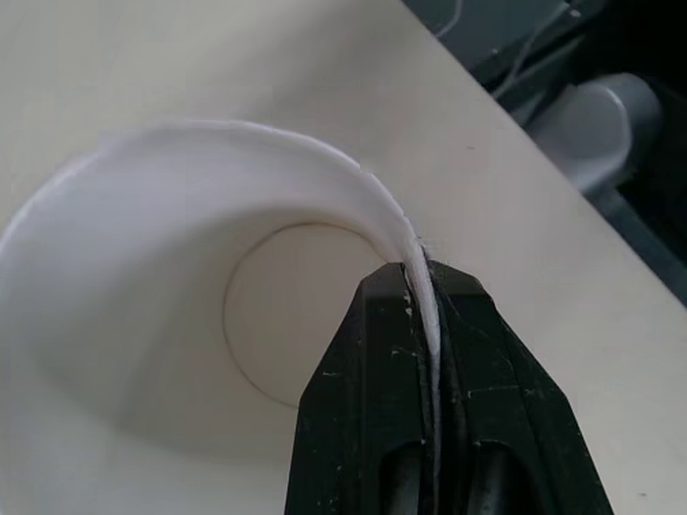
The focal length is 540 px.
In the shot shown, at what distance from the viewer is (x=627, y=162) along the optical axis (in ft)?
1.341

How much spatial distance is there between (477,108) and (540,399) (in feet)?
0.943

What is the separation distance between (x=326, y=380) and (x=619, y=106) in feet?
1.333

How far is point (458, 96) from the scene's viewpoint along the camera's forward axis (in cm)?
32.7

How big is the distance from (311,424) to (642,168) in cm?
44.0

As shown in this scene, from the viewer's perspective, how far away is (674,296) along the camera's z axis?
0.896 feet

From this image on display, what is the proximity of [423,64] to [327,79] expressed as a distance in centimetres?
6.1

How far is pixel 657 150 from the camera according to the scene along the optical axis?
0.398 m

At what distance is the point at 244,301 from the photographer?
15.3cm

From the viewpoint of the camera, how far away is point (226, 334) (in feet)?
0.478

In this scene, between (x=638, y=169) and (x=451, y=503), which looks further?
(x=638, y=169)

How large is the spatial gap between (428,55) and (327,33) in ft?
0.226

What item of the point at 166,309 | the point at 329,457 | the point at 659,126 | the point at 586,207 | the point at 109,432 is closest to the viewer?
the point at 329,457

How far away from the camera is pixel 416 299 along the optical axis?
0.257 ft

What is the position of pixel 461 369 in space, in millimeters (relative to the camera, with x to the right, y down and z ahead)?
(14, 14, 65)

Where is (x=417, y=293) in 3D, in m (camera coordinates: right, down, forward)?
(0.011, 0.005, 0.079)

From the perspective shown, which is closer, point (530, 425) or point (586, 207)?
point (530, 425)

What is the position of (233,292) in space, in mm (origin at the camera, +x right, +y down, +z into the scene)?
(-30, 9, 148)

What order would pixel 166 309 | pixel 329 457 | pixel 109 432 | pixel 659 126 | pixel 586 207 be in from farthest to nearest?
pixel 659 126 → pixel 586 207 → pixel 166 309 → pixel 109 432 → pixel 329 457

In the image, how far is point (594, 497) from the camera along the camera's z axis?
0.183 feet

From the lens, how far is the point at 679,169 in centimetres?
38.7

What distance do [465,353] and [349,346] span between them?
0.015 m
